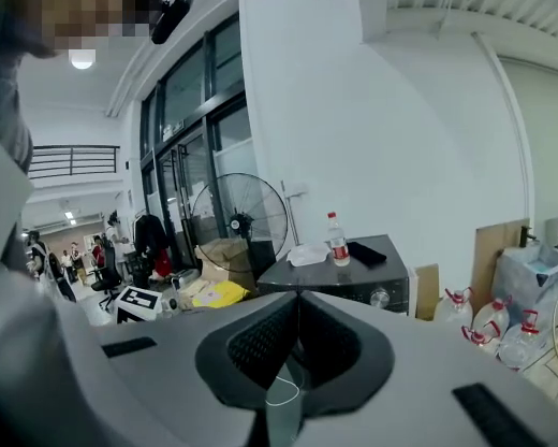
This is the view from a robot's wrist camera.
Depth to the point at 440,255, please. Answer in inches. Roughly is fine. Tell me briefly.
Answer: The camera is separated from the point at 440,255 by 34 inches.
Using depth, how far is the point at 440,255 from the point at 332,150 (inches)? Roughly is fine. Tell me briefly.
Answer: The point at 332,150 lies at a distance from the point at 440,255 of about 46 inches.
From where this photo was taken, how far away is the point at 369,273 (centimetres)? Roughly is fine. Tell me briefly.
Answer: The camera is separated from the point at 369,273 by 50 centimetres.
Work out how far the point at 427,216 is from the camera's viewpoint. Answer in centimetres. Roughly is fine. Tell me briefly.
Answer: The point at 427,216 has a depth from the camera of 87 centimetres.
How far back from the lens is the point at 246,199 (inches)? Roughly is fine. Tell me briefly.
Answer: Relative to the camera, the point at 246,199 sits at a depth of 59 inches.
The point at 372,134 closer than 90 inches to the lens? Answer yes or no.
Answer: yes
